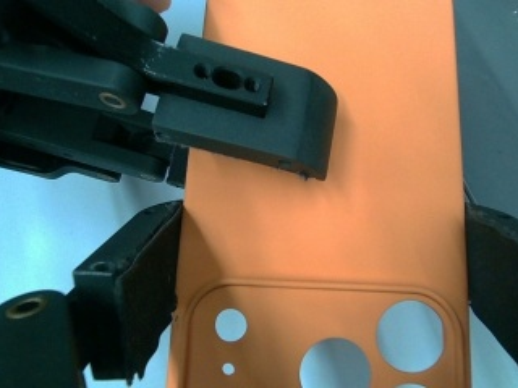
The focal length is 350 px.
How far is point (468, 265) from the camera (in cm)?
8.2
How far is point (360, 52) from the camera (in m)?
0.09
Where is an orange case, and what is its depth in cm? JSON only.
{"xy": [306, 253], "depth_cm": 8.1}
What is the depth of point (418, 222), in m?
0.08
